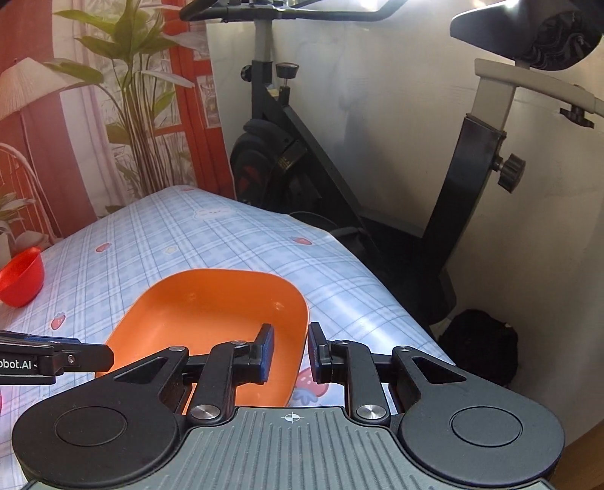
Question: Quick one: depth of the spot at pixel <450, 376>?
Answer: 0.069m.

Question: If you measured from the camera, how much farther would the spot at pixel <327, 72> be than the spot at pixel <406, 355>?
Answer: 0.684m.

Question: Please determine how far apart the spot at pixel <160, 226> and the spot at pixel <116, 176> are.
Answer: 0.320m.

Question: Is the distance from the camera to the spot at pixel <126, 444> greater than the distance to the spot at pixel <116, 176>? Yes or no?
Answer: No.

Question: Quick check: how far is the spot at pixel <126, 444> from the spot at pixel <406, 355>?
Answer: 0.082m.

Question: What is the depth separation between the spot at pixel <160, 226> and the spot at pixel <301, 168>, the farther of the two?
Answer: 0.254m.

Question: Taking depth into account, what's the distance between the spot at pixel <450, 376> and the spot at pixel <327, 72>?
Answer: 0.959m.

